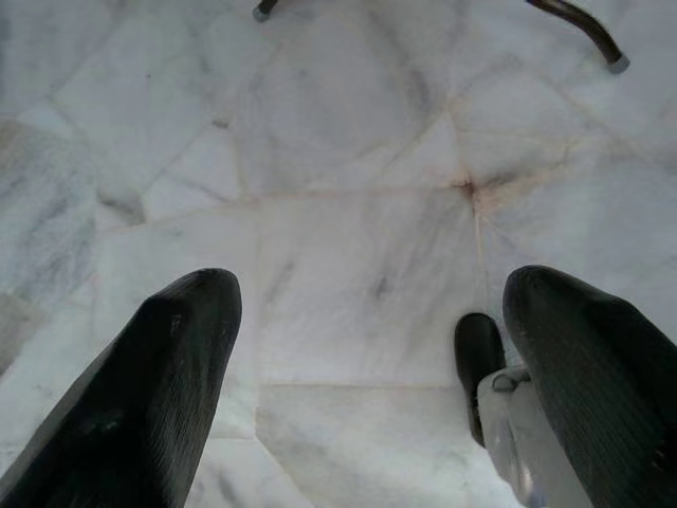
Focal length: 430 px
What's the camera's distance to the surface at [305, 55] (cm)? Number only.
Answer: 81.0
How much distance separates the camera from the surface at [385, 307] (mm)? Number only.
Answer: 691
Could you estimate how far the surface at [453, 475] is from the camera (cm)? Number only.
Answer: 63.4
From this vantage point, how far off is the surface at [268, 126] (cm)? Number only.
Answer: 79.2
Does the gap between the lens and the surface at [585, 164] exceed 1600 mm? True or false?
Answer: false
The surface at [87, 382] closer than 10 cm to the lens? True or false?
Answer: true
